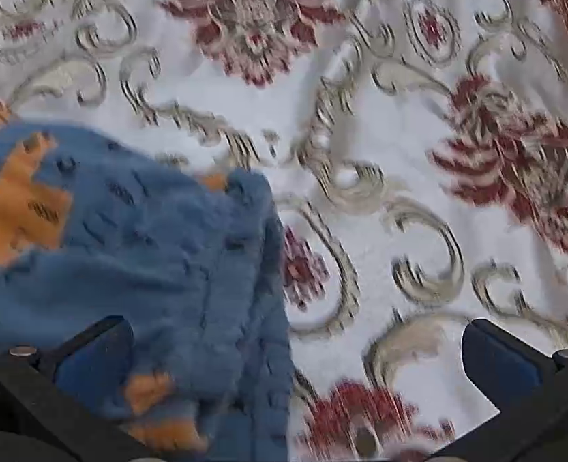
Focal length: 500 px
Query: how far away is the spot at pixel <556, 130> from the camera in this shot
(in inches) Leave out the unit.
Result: 14.2
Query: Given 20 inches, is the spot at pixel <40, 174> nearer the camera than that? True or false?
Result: true
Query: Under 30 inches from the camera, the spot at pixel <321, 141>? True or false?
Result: true
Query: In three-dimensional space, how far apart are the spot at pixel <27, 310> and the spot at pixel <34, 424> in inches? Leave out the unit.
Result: 4.0
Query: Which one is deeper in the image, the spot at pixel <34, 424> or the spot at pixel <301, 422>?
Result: spot at pixel <301, 422>
